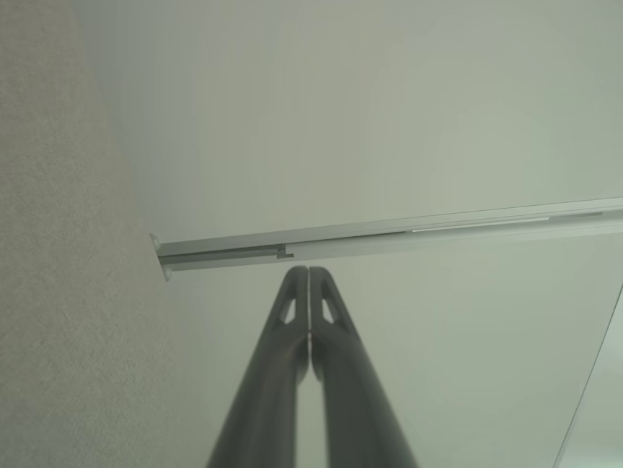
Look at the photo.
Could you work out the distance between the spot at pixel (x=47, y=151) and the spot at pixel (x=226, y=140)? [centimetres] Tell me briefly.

About 39.2 cm, straight-line.

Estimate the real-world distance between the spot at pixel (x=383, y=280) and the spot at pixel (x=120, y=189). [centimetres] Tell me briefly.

Somewhere around 56.0 cm.

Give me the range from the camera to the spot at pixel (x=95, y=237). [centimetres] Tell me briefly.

Roughly 27.7 cm from the viewpoint.

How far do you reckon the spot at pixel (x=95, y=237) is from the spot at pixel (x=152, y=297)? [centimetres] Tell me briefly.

About 10.9 cm, straight-line.

